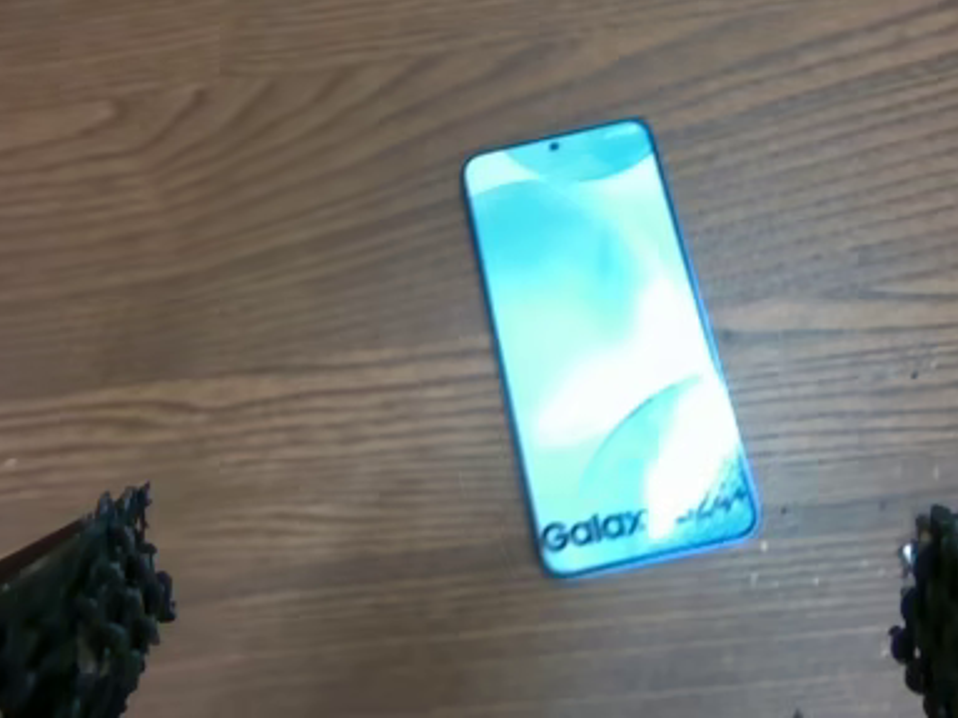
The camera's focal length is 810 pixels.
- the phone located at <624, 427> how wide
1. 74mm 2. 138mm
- 1.
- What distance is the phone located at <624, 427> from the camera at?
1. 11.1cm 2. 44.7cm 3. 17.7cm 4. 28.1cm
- 4.
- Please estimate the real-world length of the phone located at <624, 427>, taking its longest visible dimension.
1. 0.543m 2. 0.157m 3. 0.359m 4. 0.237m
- 2.
